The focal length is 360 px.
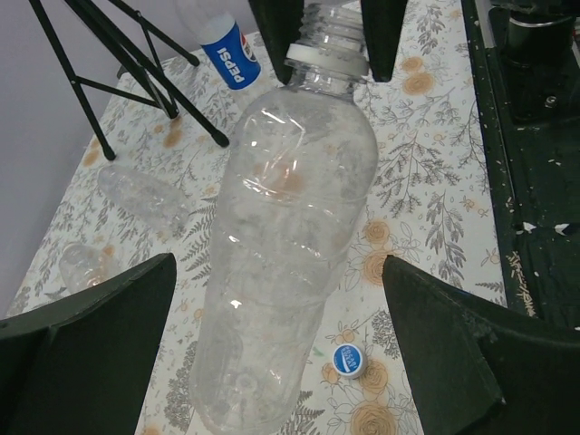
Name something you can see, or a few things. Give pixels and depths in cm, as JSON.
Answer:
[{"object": "Pepsi-labelled bottle", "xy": [227, 50], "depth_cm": 45.2}]

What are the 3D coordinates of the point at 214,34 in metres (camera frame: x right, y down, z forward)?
(-0.084, -0.229, 0.435)

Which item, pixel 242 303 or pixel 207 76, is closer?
pixel 242 303

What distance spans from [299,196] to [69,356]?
8.3 centimetres

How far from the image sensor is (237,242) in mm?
146

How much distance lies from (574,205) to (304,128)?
334 mm

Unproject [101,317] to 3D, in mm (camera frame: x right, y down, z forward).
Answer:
(-46, 25, 90)

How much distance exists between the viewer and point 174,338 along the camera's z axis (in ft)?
1.39

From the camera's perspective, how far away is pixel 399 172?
413 millimetres

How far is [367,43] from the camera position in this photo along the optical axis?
0.12 metres

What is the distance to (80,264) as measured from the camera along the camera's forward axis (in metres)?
0.55

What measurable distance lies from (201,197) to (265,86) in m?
0.19

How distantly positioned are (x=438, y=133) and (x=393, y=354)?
10.16 inches

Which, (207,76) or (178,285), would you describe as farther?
(207,76)

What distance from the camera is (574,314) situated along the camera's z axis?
0.29 meters

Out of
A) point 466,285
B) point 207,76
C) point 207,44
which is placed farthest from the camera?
point 207,76

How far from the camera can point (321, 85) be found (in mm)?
126

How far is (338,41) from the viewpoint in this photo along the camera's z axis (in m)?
0.12
